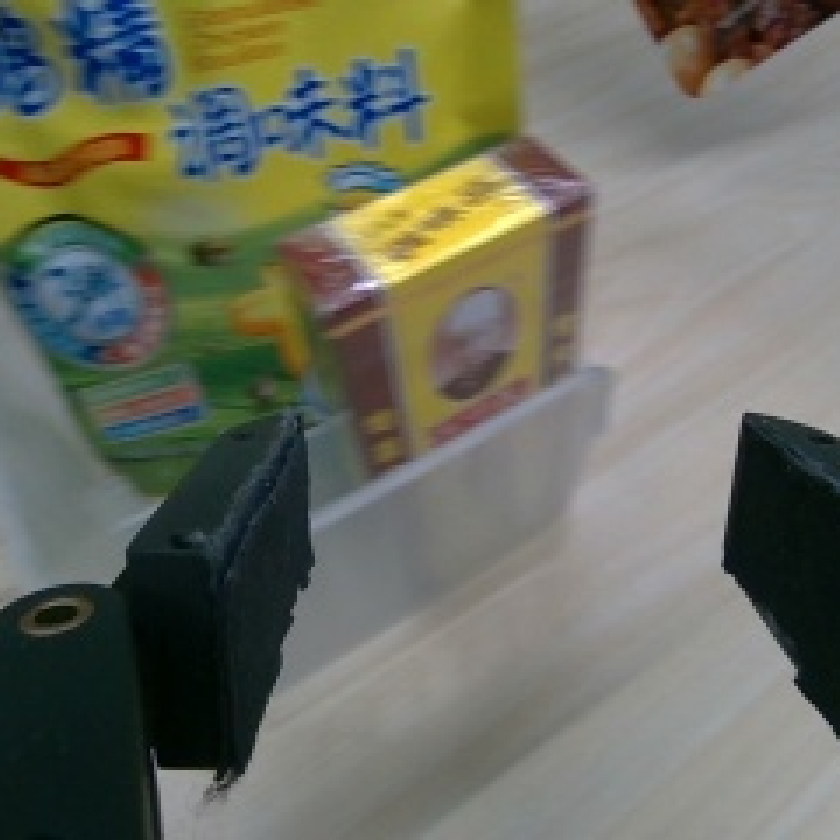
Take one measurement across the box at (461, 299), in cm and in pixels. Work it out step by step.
Real size ≈ 6.0 cm
Opposite edges: (318, 362), (581, 248)
Size in the image = √((581 − 318)² + (362 − 248)²) = 287 px
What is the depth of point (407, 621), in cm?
23.0
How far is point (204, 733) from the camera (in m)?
0.07
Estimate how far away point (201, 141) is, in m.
0.17
